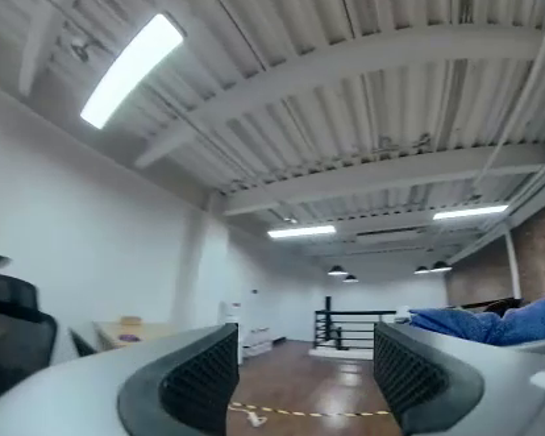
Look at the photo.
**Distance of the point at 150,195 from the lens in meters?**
2.5

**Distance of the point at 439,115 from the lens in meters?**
1.4

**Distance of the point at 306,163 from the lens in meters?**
2.5

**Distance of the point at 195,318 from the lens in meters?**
2.6

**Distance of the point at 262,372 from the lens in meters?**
2.6

